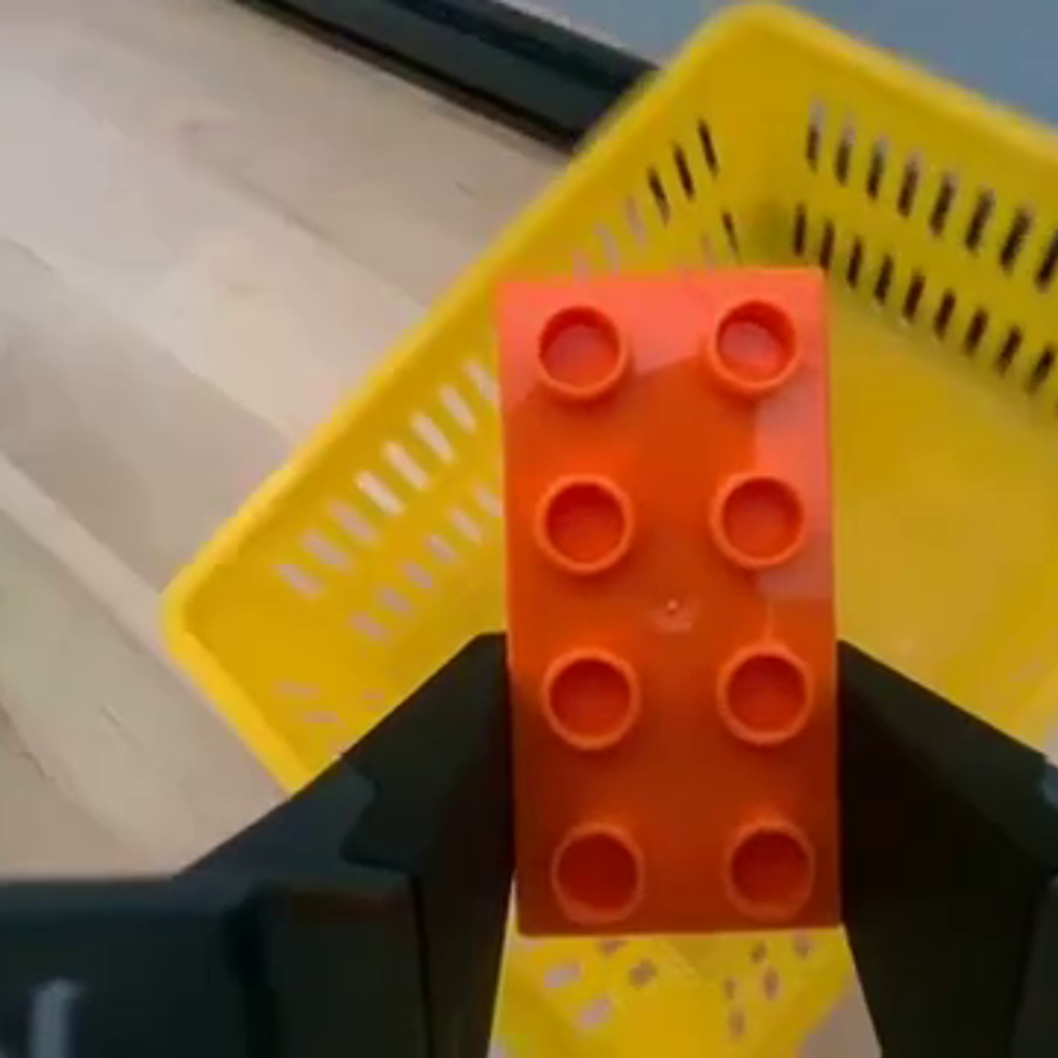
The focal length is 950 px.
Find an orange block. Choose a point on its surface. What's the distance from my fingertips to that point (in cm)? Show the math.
Where the fingertips would meet: pixel (661, 682), depth ~ 10.9 cm
Orange block: pixel (662, 365), depth ~ 8.7 cm
Ahead = object depth - fingertip depth = 8.7 - 10.9 = -2.2 cm
Right of the fingertips ~ -0.2 cm
Down from the fingertips ~ -3.3 cm
Straight-line distance = sqrt(ahead**2 + right**2 + down**2) = sqrt((-2.2)**2 + (-0.2)**2 + (-3.3)**2) = 4.0 cm
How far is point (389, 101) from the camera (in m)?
0.247
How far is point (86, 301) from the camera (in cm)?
24.6
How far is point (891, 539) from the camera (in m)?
0.178
